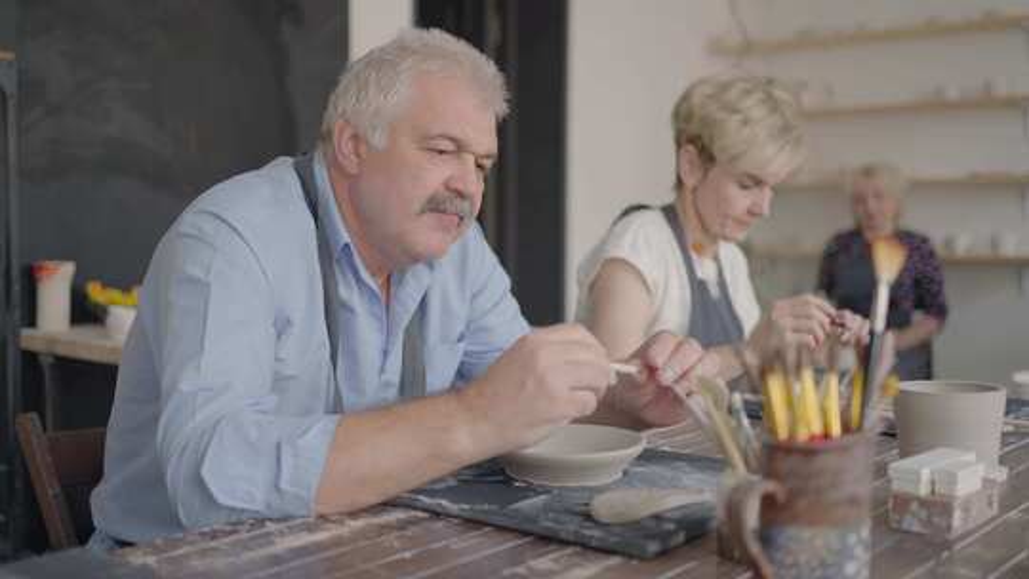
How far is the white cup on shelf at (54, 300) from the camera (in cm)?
296.9
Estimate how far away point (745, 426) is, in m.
0.909
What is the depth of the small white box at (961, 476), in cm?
107.8
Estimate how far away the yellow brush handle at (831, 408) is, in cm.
84.3
